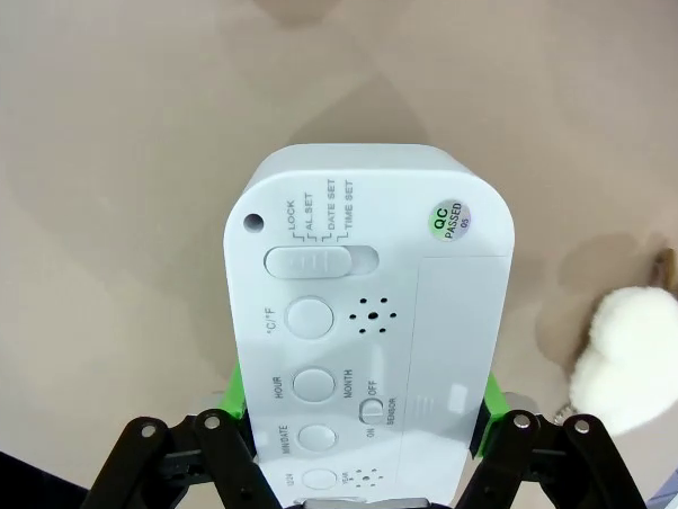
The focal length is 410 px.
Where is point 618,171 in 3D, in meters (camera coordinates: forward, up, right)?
(0.144, 0.036, 0.120)

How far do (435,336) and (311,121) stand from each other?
8.1 cm

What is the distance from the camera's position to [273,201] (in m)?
0.082

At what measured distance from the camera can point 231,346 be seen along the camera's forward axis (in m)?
0.162

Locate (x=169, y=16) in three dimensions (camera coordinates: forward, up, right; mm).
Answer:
(115, 82, -58)

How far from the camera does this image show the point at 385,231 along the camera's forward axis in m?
0.085

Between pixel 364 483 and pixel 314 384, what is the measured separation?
0.144 ft

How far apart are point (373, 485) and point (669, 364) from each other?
150 mm

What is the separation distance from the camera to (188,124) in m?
0.130

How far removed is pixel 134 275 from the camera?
149mm

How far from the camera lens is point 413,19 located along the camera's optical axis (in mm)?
121

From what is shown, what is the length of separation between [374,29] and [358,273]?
0.282 feet

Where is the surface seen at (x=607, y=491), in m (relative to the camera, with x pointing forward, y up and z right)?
(0.064, -0.052, 0.059)

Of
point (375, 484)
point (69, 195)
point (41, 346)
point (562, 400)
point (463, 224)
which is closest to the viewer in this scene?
point (463, 224)

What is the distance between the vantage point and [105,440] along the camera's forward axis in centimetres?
18.1

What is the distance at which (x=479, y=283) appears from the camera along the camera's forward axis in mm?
90

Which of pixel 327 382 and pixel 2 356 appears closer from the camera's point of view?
pixel 327 382

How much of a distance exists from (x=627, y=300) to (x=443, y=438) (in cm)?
10.8

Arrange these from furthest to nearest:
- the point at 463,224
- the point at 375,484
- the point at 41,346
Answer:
the point at 41,346
the point at 375,484
the point at 463,224

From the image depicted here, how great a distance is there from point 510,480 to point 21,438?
271mm

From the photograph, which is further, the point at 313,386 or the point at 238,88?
the point at 238,88

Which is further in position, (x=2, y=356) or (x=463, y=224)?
(x=2, y=356)

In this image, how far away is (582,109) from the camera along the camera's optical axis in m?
0.134
